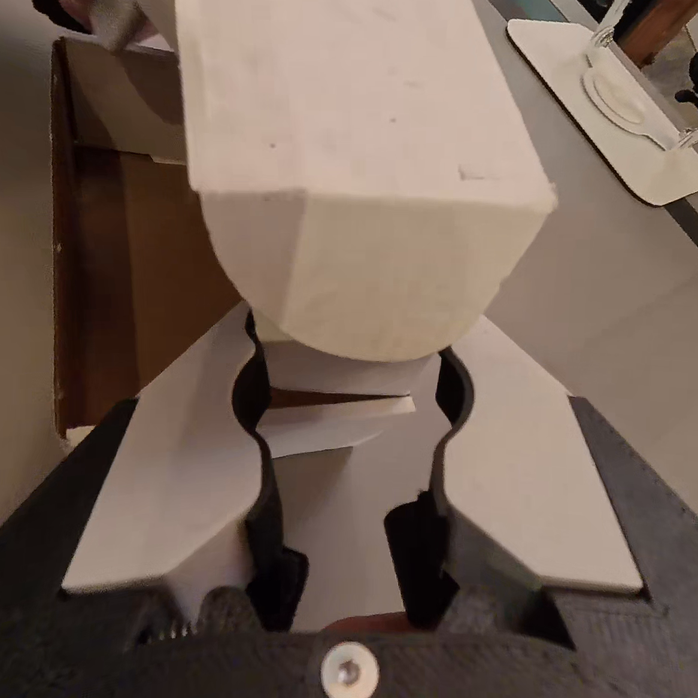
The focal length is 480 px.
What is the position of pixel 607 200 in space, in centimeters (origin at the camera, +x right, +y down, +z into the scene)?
(21.0, -12.0, 38.5)

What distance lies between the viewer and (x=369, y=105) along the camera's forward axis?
0.067 metres

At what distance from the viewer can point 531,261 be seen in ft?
1.023

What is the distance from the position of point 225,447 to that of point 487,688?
1.99 inches

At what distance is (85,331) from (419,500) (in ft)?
0.487

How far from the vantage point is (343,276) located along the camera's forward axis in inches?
2.76

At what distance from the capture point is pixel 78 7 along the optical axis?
176mm

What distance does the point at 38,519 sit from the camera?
7.0 cm

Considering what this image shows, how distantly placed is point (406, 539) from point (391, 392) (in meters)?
0.091

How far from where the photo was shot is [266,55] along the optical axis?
6.7 cm

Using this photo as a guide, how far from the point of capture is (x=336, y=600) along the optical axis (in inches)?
7.07

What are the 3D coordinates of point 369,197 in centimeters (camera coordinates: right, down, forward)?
(0.3, -1.9, 6.1)

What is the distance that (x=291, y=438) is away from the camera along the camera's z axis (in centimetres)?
16.2

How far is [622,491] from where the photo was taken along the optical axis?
7.4 cm

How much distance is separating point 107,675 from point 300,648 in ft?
0.064

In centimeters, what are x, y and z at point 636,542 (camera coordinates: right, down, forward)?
(4.0, 2.7, 6.7)
